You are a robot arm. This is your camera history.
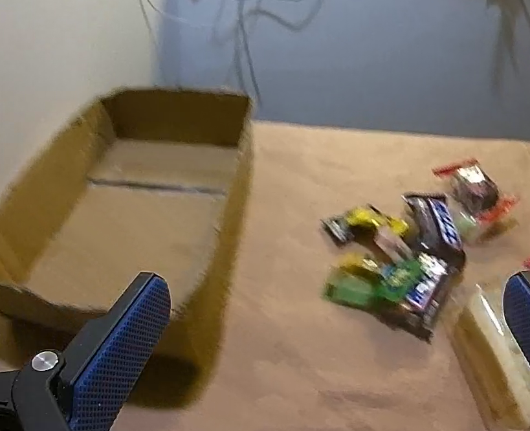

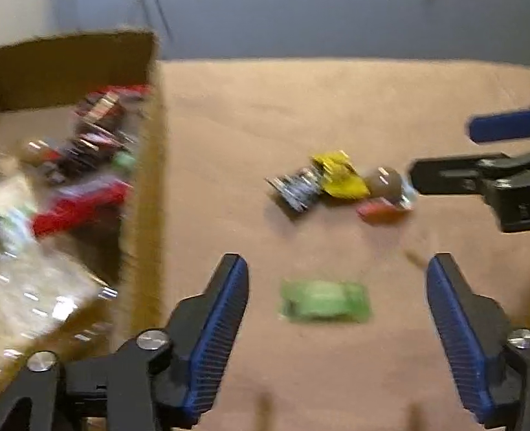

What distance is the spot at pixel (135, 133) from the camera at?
27 cm
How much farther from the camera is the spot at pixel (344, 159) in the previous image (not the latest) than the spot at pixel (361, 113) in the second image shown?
9 cm
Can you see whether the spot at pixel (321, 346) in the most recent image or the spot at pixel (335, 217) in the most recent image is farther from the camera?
the spot at pixel (335, 217) in the most recent image
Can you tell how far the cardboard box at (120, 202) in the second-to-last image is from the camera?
34 cm
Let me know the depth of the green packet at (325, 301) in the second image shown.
21 cm
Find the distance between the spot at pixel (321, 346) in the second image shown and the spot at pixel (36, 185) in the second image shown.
18 cm
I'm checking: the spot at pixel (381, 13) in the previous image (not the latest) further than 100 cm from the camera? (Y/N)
N
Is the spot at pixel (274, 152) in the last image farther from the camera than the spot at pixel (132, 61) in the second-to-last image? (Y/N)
N
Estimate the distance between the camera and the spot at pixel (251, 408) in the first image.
21 cm
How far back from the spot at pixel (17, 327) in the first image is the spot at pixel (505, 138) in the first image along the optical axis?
58 cm
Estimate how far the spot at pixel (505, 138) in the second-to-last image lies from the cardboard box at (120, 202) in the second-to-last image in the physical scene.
87 cm
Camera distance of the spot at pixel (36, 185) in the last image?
21 cm
